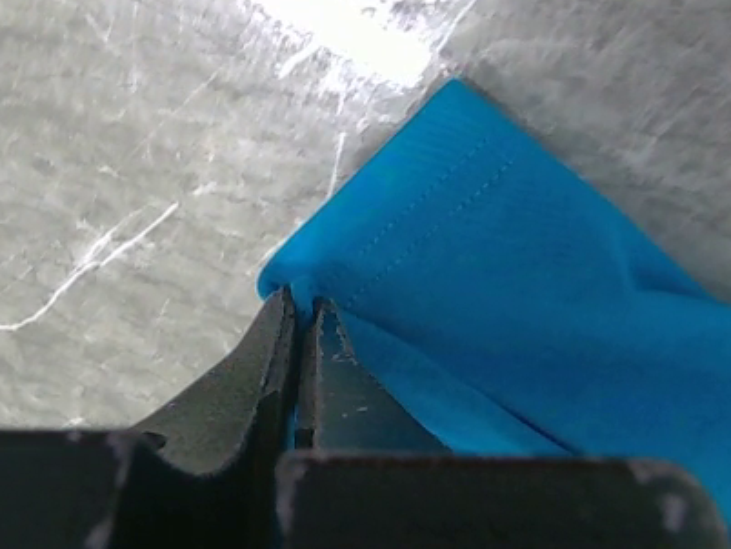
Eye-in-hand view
Operator: Tell me how far it is between pixel (337, 239) and pixel (28, 168). (in cm) A rough figure will do.
Robot: 9 cm
Operator: How far into the scene is pixel (337, 239), counting from the camera, in cm? A rough figure will do.
Robot: 17 cm
Operator: What's the z-distance of pixel (28, 168) from the camera, in cm? A rough figure will do.
Robot: 19 cm
Operator: Has pixel (30, 209) got more than 40 cm of space between it and the camera? (Y/N)
Robot: N
